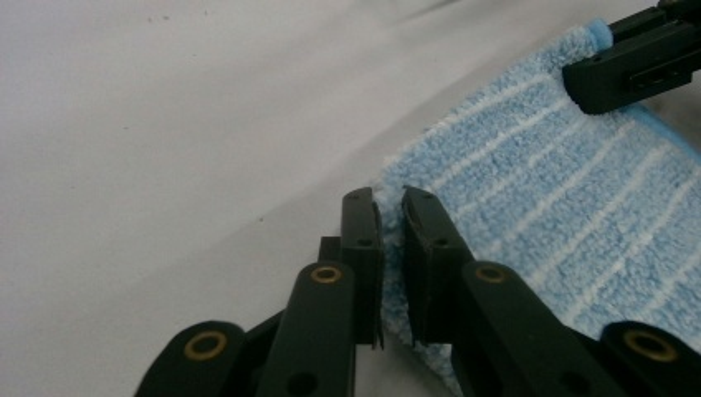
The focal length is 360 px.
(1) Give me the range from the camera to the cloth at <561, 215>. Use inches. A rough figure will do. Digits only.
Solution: 5
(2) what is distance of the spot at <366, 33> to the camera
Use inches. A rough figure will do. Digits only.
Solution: 7
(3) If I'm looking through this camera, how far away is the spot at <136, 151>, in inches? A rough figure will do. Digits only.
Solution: 5
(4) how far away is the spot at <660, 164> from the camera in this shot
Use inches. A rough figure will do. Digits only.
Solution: 6
